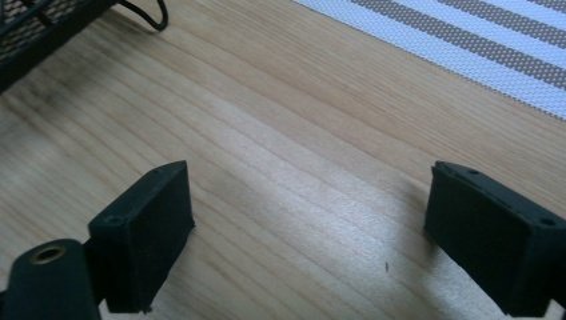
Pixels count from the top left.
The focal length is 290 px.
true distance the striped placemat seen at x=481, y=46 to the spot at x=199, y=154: 5.2 in.
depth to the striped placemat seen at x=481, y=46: 5.1 in.
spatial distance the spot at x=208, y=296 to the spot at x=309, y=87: 3.5 in.
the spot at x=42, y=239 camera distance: 4.1 in.
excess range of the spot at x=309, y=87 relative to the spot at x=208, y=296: 1.2 in.
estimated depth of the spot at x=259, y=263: 3.9 in.
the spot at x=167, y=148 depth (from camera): 4.6 in.
